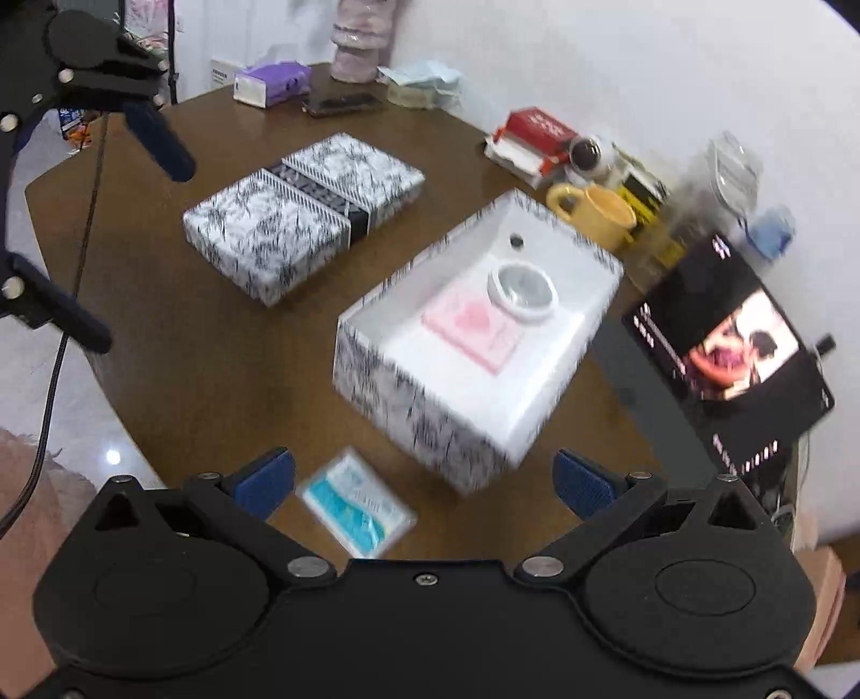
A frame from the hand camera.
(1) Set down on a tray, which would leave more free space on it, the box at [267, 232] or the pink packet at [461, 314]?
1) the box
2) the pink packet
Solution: 2)
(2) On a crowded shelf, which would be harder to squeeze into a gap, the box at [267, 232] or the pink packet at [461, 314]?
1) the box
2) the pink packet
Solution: 1)
